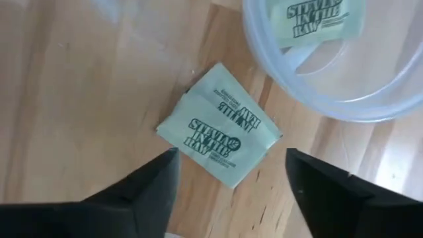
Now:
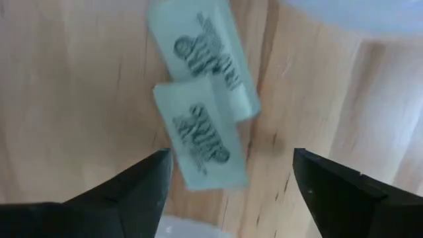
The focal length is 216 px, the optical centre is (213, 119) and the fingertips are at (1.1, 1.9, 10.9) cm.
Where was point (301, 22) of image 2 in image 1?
[288, 93]
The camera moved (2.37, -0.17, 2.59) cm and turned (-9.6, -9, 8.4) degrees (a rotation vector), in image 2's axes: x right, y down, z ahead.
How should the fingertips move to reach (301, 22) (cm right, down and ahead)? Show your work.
Same point in image 1: (288, 93)
Lens distortion: small
With the camera's turn undone = (288, 93) rotated by (9.6, 9, -8.4) degrees = (325, 37)
Shift in x = 325 − 301 = 24 px
Pixels from centre = 325 − 213 = 112 px
Depth = (focal length × move right − pixels from centre × move ahead) ÷ shift = (216 × 2.37 − 112 × 2.59) ÷ 24 = (511.92 − 290.08) ÷ 24 = 221.84 ÷ 24 = 9.2 cm
Right of the camera = (x − centre x) × depth ÷ focal length = (301 − 213) × 9.2 ÷ 216 = 3.7 cm
Down from the camera = (y − centre y) × depth ÷ focal length = (22 − 119) × 9.2 ÷ 216 = -4.1 cm
Offset = (right, down, depth) − fingertips = (3.7, -4.1, 9.2) − (1.1, 1.9, 10.9) = (2.6, -6.0, -1.7) cm
Between the fingers? no
